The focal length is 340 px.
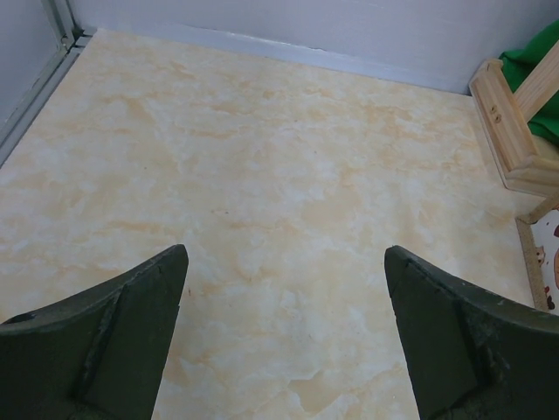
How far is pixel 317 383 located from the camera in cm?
27.8

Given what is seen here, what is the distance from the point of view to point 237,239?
34.1 cm

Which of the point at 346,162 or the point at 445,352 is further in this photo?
the point at 346,162

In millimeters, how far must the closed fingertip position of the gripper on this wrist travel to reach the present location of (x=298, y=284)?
183

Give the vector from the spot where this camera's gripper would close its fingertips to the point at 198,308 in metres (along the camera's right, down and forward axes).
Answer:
(-0.075, 0.066, 0.147)

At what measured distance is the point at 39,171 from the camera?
1.137 feet

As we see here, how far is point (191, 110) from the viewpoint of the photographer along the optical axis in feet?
1.422

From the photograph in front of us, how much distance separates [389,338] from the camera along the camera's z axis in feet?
1.016

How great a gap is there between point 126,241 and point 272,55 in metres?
0.383

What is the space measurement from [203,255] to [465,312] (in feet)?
0.891

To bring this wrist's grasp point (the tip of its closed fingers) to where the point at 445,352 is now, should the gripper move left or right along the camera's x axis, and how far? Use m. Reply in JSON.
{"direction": "right", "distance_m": 0.043}

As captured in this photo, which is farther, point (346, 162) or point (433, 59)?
point (433, 59)

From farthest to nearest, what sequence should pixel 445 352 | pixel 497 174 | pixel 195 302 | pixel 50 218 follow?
pixel 497 174, pixel 50 218, pixel 195 302, pixel 445 352

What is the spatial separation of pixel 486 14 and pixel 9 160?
65.0cm

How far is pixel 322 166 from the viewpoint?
416 mm

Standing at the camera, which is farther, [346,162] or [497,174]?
[497,174]

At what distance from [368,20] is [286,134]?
0.243m

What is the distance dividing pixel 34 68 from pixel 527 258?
667mm

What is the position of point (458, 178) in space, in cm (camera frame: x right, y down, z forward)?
(22.9, -4.3, 44.6)

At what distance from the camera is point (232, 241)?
339mm

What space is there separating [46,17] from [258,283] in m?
0.490

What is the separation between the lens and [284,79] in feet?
1.655

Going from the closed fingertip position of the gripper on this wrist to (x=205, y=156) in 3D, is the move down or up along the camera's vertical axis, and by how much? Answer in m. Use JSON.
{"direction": "up", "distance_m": 0.082}

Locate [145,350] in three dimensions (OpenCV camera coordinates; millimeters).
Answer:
(-44, 44, 107)

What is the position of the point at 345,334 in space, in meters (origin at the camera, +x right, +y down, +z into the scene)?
(0.055, 0.111, 0.305)

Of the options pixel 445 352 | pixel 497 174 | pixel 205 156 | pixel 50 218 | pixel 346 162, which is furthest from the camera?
pixel 497 174

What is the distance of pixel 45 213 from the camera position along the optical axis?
322mm
